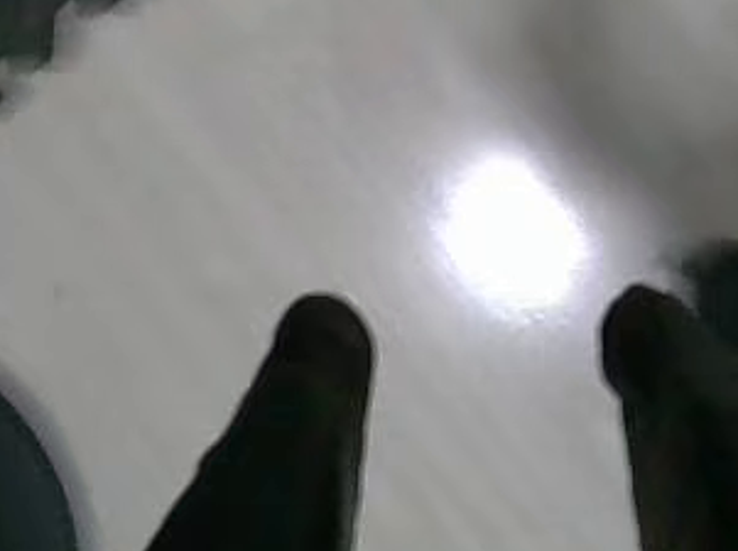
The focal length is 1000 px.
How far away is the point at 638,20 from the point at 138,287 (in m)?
0.344

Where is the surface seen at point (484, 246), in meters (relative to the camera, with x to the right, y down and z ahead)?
(0.068, -0.017, 0.592)

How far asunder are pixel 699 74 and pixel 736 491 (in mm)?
520

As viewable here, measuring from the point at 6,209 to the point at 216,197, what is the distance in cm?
14.4

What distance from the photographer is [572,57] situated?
555 mm

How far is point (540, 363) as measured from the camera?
60.0cm

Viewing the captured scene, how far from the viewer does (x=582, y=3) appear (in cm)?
54.9

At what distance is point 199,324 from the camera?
0.637 m

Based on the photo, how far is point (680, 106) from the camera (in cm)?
55.3

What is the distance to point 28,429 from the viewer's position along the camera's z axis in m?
0.682

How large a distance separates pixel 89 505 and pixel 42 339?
117mm

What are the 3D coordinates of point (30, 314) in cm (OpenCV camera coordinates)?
(-21.9, 2.5, 66.4)

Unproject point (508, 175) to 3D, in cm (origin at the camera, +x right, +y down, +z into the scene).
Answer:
(8.1, -5.9, 58.0)

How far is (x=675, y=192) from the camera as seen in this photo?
562 millimetres

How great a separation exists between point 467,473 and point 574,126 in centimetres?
22.2

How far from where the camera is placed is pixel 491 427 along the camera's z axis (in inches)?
24.18

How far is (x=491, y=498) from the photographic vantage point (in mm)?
624

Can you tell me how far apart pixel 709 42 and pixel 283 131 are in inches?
9.93
